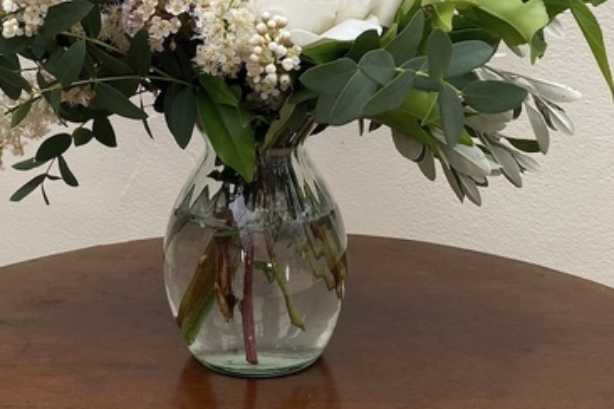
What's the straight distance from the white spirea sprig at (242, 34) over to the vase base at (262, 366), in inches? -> approx. 8.9 in
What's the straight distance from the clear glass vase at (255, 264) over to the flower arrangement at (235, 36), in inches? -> approx. 6.3 in
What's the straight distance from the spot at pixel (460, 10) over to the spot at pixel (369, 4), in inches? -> approx. 2.6 in
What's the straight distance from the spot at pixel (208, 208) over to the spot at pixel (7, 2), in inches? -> approx. 7.1 in
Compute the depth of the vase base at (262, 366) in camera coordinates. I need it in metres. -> approx. 1.276 m
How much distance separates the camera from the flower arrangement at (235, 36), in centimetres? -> approx. 115.6 cm
